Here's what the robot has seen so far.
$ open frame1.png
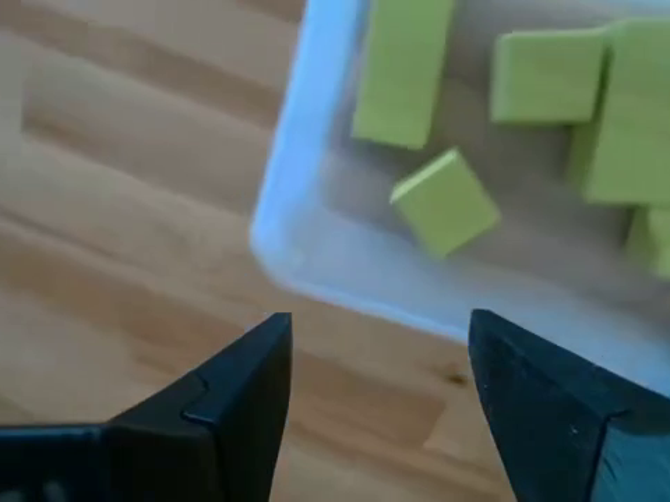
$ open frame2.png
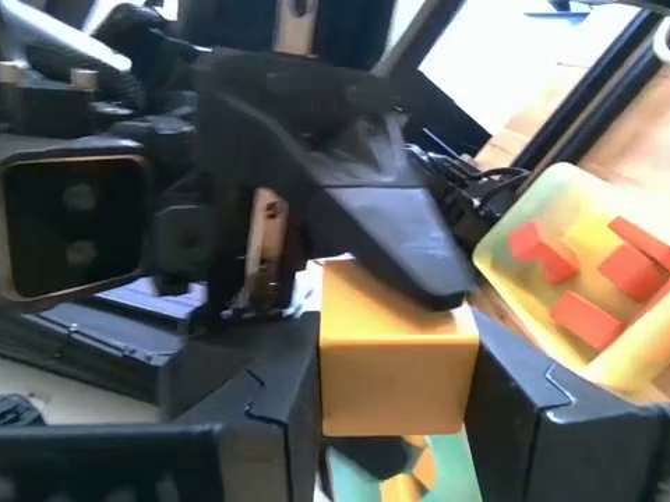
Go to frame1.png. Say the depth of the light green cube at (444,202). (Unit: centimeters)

Estimated at 17.6 cm.

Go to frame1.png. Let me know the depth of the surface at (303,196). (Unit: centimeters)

That's 21.3 cm.

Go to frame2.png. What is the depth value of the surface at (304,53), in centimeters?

Roughly 13.5 cm from the viewpoint.

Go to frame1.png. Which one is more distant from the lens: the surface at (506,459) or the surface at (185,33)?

The surface at (185,33) is farther.

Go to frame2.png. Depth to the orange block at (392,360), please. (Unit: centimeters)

Maybe 8.9 cm.

